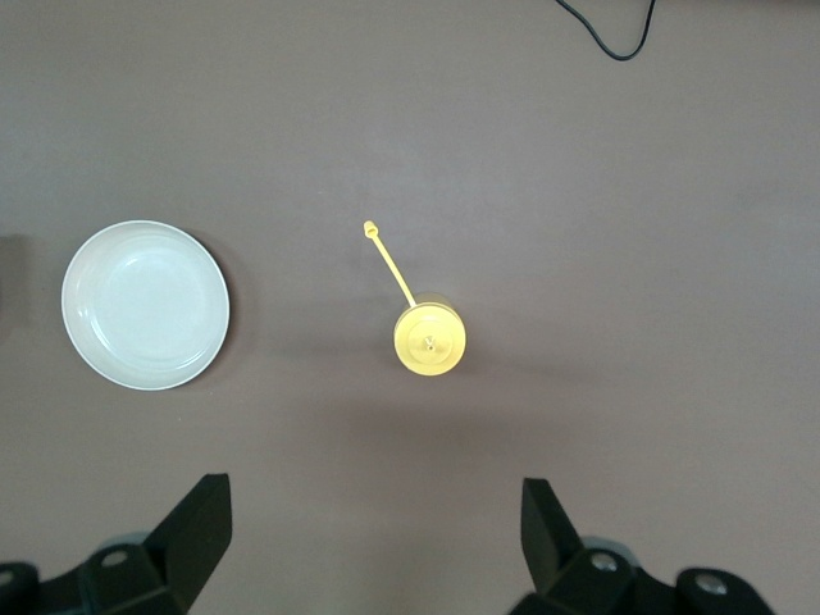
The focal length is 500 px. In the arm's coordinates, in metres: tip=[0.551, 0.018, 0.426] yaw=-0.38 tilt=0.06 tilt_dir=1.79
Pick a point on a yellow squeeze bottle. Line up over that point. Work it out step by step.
Yellow squeeze bottle: pixel (429, 336)
Spot straight below the gripper: (407, 358)
Offset right in the picture: about 0.020 m
Offset up in the picture: about 0.019 m
Picture right, in the arm's axes = (cos(yaw), sin(yaw)) = (cos(-0.38), sin(-0.38)) = (0.929, -0.371)
Picture up, in the arm's axes = (-sin(yaw), cos(yaw)) = (0.371, 0.929)
Move = offset right * picture right + offset up * picture up = 0.020 * (0.929, -0.371) + 0.019 * (0.371, 0.929) = (0.026, 0.010) m
Target = tip + move = (0.551, 0.018) + (0.026, 0.010) = (0.577, 0.028) m
Length of the move = sqrt(0.026^2 + 0.010^2) = 0.028 m
Lined up before moving (within 0.02 m)? 0.028 >= 0.02, so no
